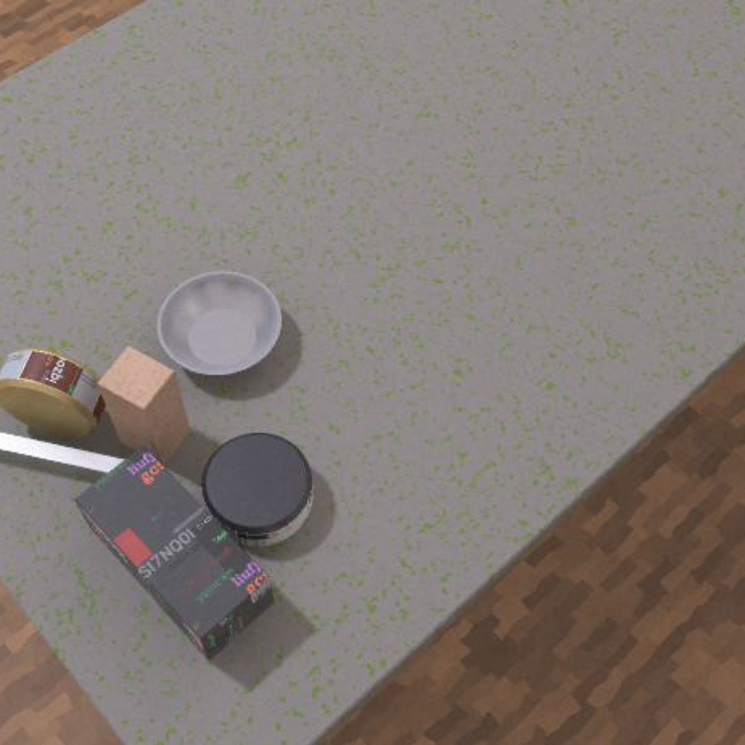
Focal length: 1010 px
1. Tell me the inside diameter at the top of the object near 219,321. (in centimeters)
9.9
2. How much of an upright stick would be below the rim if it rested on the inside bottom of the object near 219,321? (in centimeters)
2.3
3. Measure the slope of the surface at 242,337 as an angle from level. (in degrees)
0
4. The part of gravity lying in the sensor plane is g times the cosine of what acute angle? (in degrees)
59
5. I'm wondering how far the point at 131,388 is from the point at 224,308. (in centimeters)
16.9
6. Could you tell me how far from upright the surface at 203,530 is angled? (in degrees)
90
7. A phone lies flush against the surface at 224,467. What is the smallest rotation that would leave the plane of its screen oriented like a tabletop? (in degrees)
0
